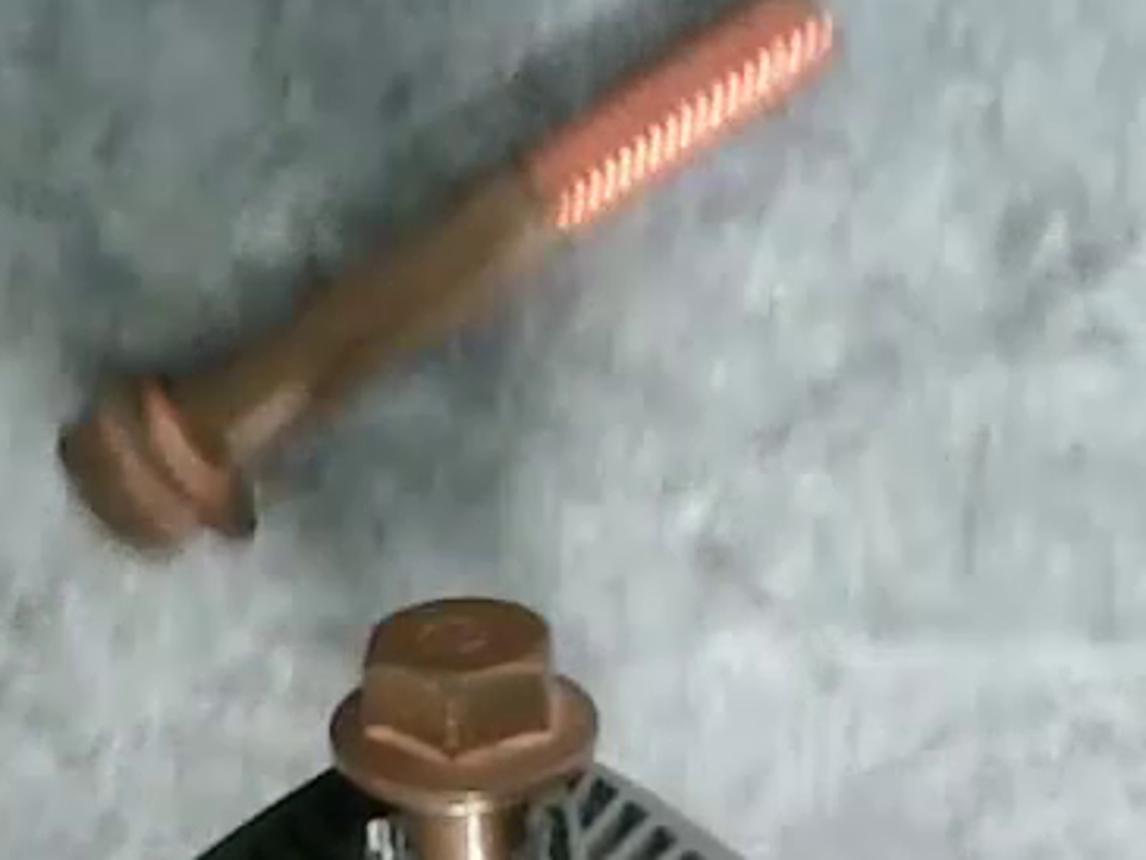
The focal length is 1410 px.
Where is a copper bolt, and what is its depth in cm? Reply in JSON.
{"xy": [161, 456], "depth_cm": 12.0}
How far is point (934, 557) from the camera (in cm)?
13.9
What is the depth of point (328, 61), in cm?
12.1
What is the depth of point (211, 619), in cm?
14.0
